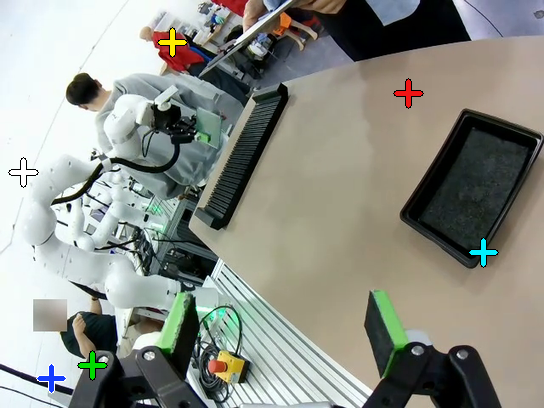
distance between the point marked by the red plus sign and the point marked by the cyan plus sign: 34 centimetres.
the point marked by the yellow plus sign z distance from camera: 299 centimetres.
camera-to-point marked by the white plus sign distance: 358 centimetres.
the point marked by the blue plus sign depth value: 250 centimetres.
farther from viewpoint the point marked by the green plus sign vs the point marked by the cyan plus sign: The point marked by the cyan plus sign.
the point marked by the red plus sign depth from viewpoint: 50 centimetres.
